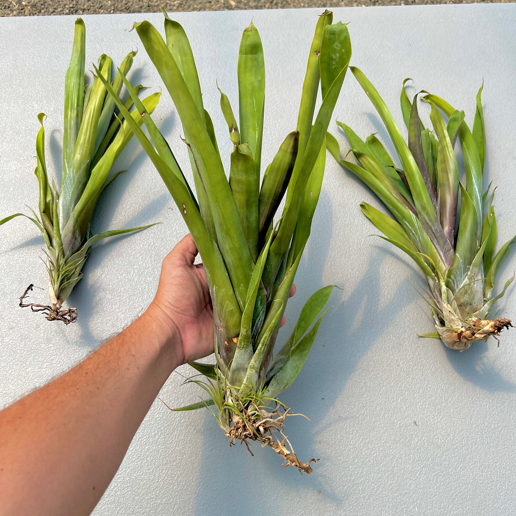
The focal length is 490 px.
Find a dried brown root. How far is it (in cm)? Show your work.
Pixel: (267, 433)
Edge pixels: (233, 414), (317, 461)
Size in pixels = √((317 − 233)² + (461 − 414)²) = 96 px
True size ≈ 10.0 cm
Depth = focal length × true size / size in pixels = 490 × 10.0 / 96 = 51.0 cm
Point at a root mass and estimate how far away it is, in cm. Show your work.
Pixel: (50, 309)
Edge pixels: (20, 297), (76, 320)
Size in pixels = √((76 − 20)² + (320 − 297)²) = 61 px
True size ≈ 7.7 cm
Depth = focal length × true size / size in pixels = 490 × 7.7 / 61 = 61.9 cm
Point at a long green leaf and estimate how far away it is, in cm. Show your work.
Pixel: (207, 161)
Edge pixels: (145, 21), (244, 306)
Size in pixels = √((244 − 145)² + (306 − 21)²) = 302 px
True size ≈ 27.5 cm
Depth = focal length × true size / size in pixels = 490 × 27.5 / 302 = 44.6 cm
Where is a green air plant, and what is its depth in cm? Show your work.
Pixel: (248, 218)
Edge pixels: (244, 29), (263, 444)
Size in pixels = √((263 − 244)² + (444 − 29)²) = 415 px
True size ≈ 42.4 cm
Depth = focal length × true size / size in pixels = 490 × 42.4 / 415 = 50.1 cm
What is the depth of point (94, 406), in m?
0.45
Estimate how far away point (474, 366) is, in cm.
64.0
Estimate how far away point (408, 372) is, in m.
0.63
